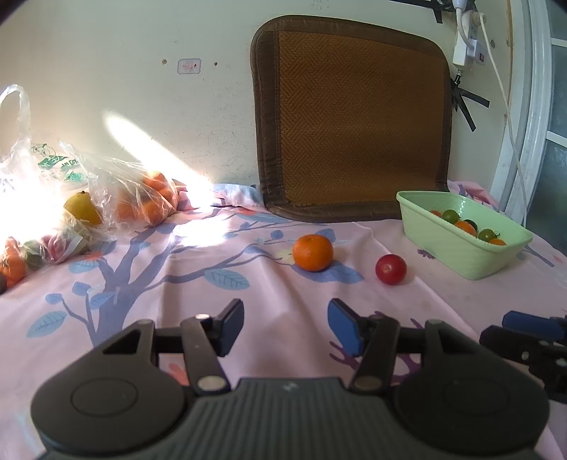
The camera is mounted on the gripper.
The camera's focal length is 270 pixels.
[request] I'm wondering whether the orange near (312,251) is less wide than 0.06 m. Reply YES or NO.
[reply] YES
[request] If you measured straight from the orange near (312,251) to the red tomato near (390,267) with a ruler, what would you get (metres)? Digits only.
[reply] 0.073
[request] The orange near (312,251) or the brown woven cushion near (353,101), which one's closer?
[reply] orange
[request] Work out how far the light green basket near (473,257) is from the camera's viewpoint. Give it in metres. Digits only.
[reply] 0.227
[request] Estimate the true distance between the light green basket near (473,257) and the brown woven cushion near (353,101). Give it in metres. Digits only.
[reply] 0.293
